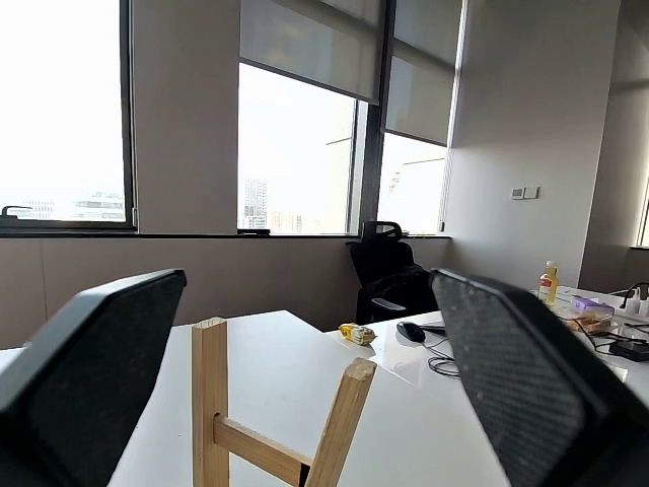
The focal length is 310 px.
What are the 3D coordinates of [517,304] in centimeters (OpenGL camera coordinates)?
(4.2, -0.9, -6.4)

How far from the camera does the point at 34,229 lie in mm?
1208

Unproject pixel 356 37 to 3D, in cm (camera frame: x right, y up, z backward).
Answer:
(25.6, 136.7, -188.3)

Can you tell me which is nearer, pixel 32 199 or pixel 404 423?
pixel 404 423

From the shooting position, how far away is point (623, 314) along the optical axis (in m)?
1.12

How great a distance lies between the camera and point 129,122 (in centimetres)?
132.4

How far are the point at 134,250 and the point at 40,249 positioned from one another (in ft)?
1.02

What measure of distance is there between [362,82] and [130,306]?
2230mm

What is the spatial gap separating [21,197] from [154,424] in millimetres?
1268

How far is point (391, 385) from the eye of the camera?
0.64 m

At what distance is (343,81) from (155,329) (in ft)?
7.00

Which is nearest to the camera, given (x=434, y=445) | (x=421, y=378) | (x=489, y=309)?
(x=489, y=309)

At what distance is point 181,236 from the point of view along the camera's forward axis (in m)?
1.43

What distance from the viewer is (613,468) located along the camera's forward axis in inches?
1.73

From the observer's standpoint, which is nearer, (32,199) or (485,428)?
(485,428)

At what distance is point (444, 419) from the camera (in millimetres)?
546

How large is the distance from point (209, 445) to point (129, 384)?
16.2cm

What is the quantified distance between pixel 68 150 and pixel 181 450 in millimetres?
1373

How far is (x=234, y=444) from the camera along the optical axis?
194 mm

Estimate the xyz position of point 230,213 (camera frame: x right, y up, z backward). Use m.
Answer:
(-0.424, 0.240, -1.550)

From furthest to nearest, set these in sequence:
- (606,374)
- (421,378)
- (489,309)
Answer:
(421,378) → (489,309) → (606,374)

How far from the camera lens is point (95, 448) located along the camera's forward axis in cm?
6.2

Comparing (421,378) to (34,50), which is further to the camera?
(34,50)
